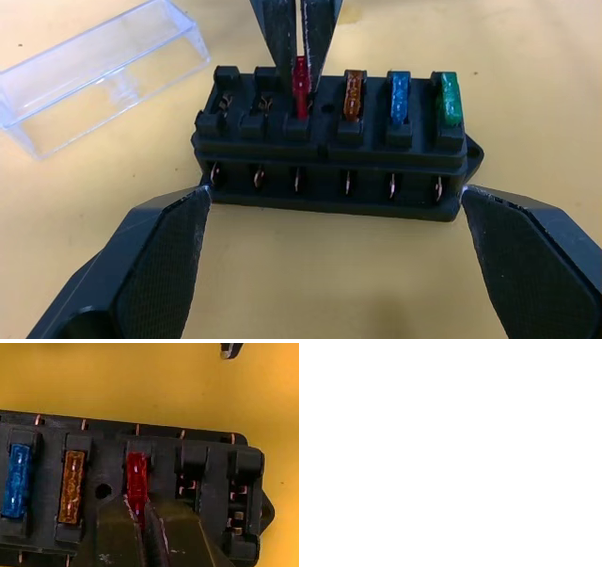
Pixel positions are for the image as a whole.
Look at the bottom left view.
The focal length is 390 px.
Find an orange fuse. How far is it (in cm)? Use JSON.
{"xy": [72, 486], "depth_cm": 11.5}
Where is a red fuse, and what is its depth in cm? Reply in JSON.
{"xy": [135, 476], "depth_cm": 11.1}
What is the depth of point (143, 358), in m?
0.144
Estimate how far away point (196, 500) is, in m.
0.116
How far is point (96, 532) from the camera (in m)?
0.074
